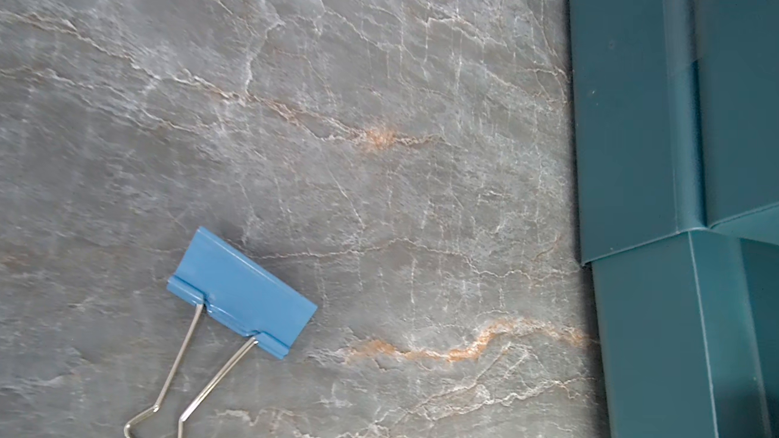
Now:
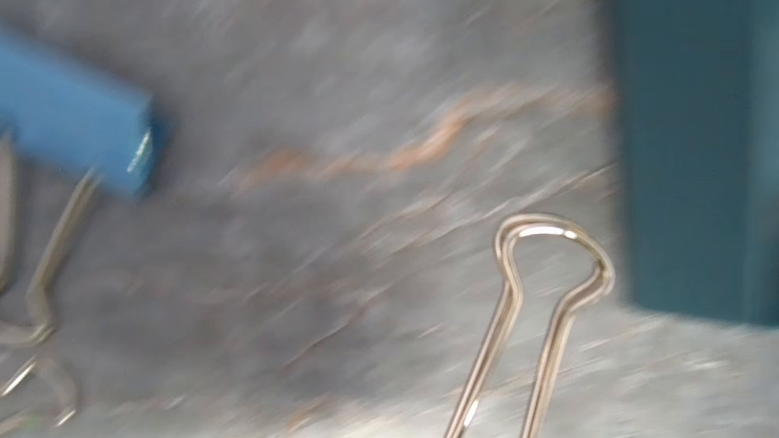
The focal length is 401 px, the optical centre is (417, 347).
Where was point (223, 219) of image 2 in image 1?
[330, 380]
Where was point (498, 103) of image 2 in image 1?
[516, 327]
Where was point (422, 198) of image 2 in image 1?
[463, 383]
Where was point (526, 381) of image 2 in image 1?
out of view
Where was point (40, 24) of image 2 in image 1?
[242, 232]
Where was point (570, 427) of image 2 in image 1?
out of view
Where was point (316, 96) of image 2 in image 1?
[408, 305]
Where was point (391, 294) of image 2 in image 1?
out of view
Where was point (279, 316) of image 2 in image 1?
out of view
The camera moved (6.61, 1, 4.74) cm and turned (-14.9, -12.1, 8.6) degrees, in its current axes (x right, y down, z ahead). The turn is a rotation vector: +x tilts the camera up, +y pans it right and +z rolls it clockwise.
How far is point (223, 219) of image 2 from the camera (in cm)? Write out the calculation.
Match in image 1: (330, 380)
Lens distortion: small, but non-square pixels can throw off triangulation
Depth: about 14.0 cm
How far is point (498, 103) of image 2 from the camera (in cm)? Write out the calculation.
Match in image 1: (516, 327)
Lens distortion: small, but non-square pixels can throw off triangulation
Depth: about 16.0 cm
